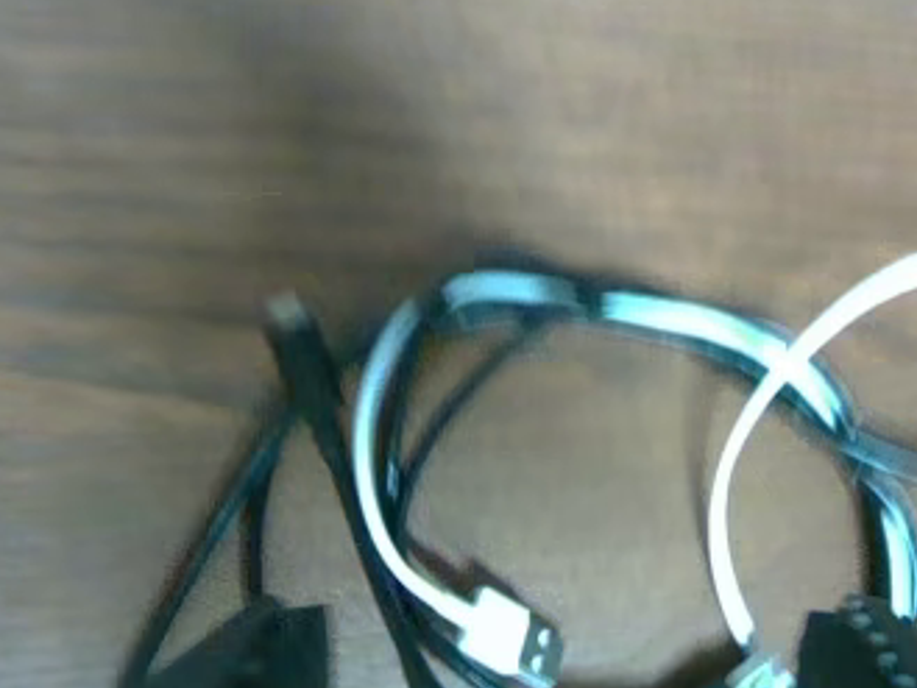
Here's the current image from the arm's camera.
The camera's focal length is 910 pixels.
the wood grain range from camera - 0.22 m
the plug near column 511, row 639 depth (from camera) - 0.21 m
